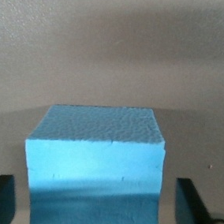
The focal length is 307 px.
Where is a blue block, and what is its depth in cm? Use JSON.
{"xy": [95, 182], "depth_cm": 12.2}
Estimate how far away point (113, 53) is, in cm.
17.5
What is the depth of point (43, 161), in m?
0.12
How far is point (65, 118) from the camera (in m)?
0.15
